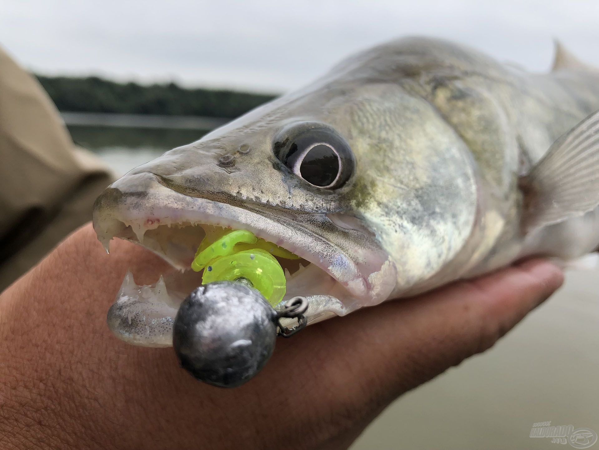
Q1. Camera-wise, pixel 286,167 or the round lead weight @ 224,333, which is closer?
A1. The round lead weight @ 224,333

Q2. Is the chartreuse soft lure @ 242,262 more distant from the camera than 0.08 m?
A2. Yes

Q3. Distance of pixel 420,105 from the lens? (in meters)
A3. About 0.160 m

